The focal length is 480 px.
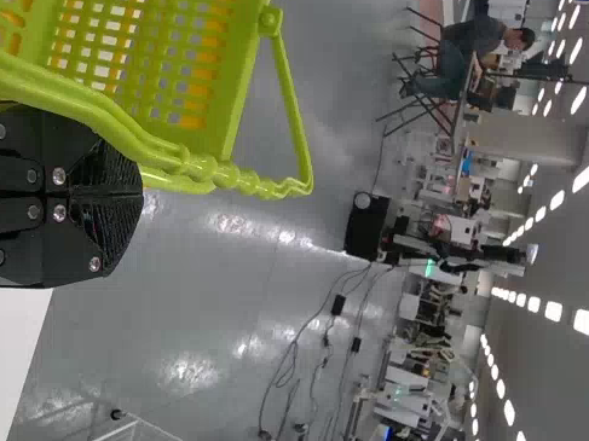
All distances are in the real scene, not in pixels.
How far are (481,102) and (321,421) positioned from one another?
368.2 cm

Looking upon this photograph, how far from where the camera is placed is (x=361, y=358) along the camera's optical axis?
6588mm

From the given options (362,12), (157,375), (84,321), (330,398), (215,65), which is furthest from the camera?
(330,398)

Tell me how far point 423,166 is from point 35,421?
21.904 ft

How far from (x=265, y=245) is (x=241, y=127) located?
826 mm

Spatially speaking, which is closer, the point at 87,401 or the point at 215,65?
the point at 215,65

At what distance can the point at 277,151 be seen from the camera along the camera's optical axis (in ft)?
8.59

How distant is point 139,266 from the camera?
177.2 centimetres

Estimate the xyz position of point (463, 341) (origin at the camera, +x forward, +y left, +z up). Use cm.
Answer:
(1019.9, -359.1, -256.7)

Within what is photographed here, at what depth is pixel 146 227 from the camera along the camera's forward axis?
5.741 ft

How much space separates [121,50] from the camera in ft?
1.19

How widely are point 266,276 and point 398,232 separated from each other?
2.49 m

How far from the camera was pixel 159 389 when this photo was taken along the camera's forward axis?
2.10m

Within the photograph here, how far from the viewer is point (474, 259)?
13.341ft

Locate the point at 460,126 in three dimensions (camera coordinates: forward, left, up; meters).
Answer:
(4.500, -1.589, 0.909)

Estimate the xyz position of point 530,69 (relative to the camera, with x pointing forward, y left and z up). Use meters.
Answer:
(7.431, -3.790, 2.436)

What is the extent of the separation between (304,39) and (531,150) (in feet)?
23.61

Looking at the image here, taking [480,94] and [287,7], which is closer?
[287,7]

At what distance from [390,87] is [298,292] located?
2.36 meters

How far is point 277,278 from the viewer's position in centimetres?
307.4

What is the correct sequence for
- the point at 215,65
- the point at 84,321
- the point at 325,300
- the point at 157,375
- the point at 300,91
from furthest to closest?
the point at 325,300 > the point at 300,91 > the point at 157,375 > the point at 84,321 > the point at 215,65

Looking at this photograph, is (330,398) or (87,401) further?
(330,398)

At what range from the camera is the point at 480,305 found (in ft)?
33.49
